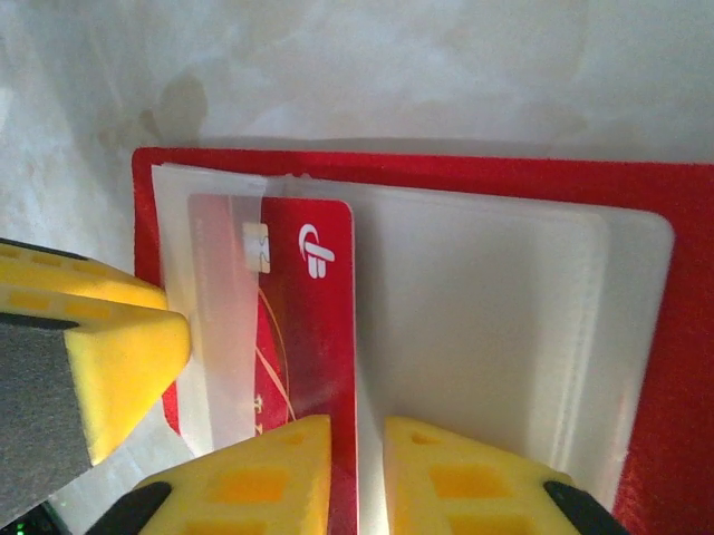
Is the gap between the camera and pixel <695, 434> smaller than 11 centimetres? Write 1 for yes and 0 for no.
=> 1
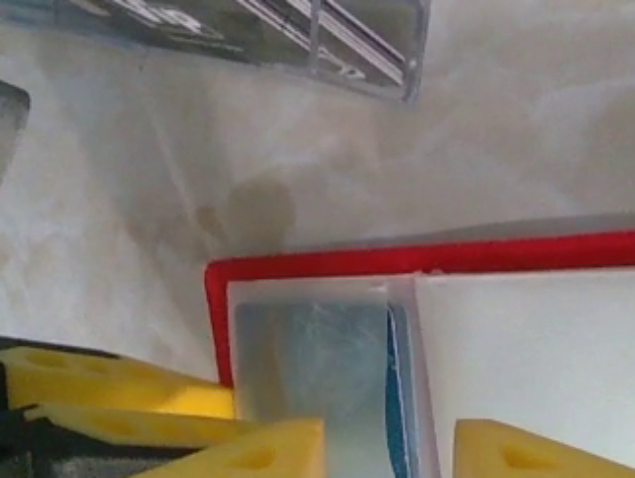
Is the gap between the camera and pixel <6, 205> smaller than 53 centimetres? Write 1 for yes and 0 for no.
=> 1
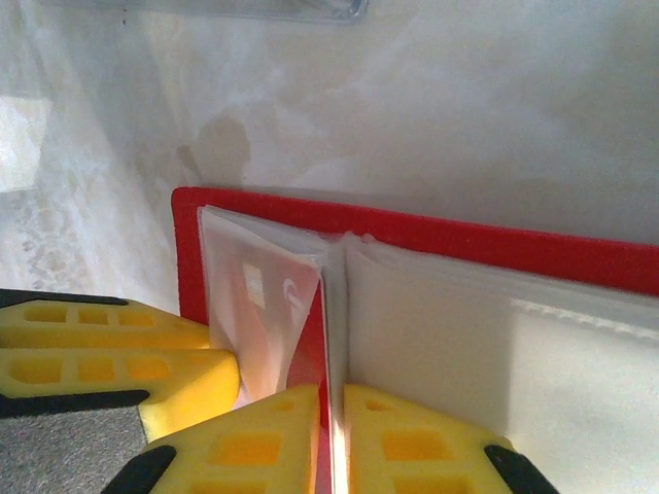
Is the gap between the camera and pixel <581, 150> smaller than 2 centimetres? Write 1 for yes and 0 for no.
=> 0
